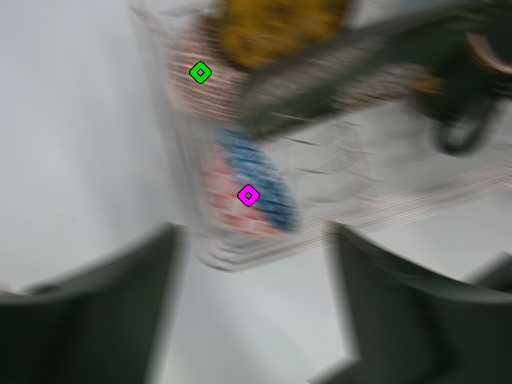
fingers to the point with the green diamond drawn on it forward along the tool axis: 18.8 cm.
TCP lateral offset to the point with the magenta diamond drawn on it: Left by 0.6 cm.
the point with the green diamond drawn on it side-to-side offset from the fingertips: Left by 5.2 cm.
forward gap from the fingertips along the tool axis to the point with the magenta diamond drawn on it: 7.2 cm.
